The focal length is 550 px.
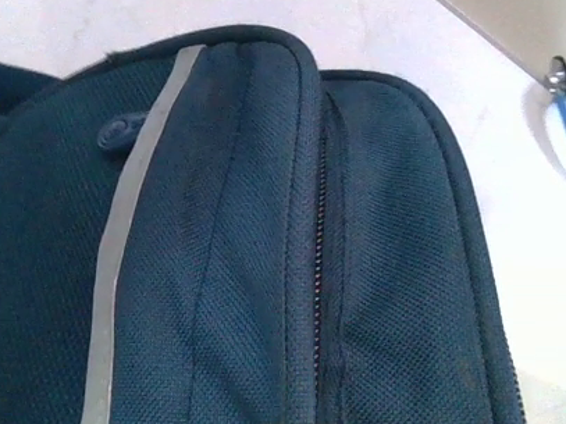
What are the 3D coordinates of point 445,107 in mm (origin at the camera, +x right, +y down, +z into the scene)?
(140, -89, 476)

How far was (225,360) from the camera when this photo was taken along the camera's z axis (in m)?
0.11

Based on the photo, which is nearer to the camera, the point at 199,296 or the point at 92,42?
the point at 199,296

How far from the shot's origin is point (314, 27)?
480mm

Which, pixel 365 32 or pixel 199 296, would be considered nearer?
pixel 199 296

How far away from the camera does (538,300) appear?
407 millimetres

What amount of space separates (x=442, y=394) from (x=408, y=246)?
1.21 inches

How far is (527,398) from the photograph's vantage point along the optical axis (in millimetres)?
366

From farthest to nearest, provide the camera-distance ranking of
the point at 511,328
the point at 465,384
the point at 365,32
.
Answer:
1. the point at 365,32
2. the point at 511,328
3. the point at 465,384

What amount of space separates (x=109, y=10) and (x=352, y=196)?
37.5 cm

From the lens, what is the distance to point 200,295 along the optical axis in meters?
0.13

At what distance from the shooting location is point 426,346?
3.95 inches

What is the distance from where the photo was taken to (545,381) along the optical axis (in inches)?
14.82

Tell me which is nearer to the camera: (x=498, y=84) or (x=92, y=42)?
(x=92, y=42)

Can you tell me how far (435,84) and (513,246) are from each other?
0.16 m

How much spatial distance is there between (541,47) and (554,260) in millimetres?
247

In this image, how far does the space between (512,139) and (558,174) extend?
0.165 ft

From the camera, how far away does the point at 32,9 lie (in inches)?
16.35

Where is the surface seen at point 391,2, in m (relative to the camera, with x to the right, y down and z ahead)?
(0.101, -0.195, 0.523)

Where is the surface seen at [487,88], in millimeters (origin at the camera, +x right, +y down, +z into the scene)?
(186, -112, 503)

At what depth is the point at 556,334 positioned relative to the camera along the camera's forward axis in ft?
1.30

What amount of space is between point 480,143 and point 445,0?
175 mm

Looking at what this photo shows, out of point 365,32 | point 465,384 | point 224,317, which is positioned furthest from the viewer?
point 365,32
